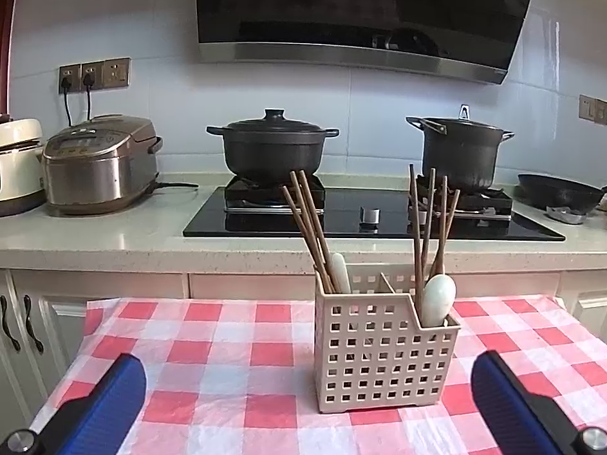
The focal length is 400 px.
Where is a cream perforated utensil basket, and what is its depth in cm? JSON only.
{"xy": [376, 358], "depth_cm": 38.1}
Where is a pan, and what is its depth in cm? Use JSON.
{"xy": [544, 192], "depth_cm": 103.3}
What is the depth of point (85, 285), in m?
0.630
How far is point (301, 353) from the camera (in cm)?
51.5
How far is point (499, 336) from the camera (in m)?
0.554
